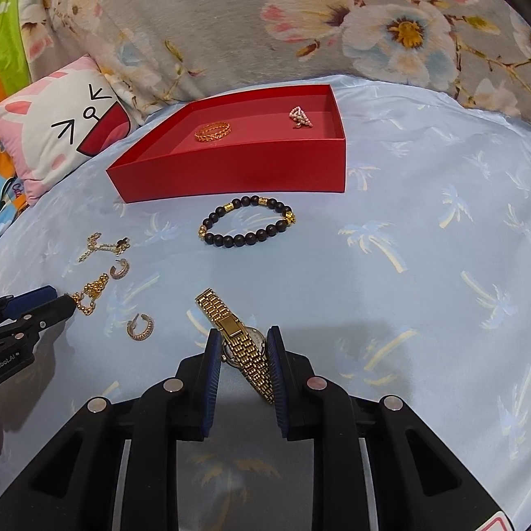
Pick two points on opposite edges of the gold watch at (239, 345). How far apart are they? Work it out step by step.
Real span ≈ 1.4 cm
Endpoints: (230, 353), (251, 337)
Span in the image = sqrt((251 - 230)^2 + (353 - 337)^2) = 26 px
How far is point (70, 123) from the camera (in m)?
0.418
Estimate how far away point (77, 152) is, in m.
0.459
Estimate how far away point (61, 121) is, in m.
0.397
